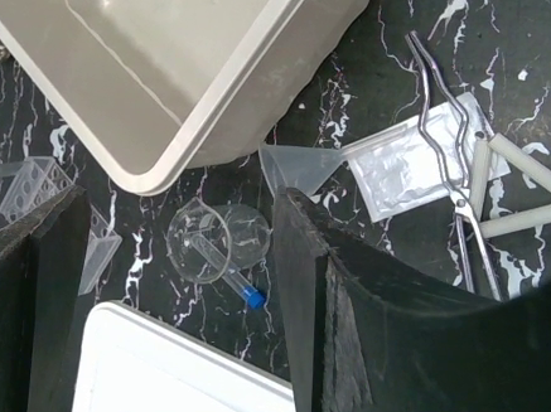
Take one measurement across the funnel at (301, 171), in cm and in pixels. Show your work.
True size: about 5.2 cm
Edges: (264, 171), (333, 171)
Size in pixels = 333 - 264 = 69 px
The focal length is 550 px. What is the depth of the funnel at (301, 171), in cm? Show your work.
Distance from the camera = focal length * true size / size in pixels = 550 * 5.2 / 69 = 41.4 cm
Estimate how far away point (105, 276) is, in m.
0.55
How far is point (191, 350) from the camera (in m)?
0.47
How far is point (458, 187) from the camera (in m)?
0.36
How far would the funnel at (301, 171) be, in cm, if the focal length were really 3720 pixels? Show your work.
Distance from the camera = focal length * true size / size in pixels = 3720 * 5.2 / 69 = 280.3 cm
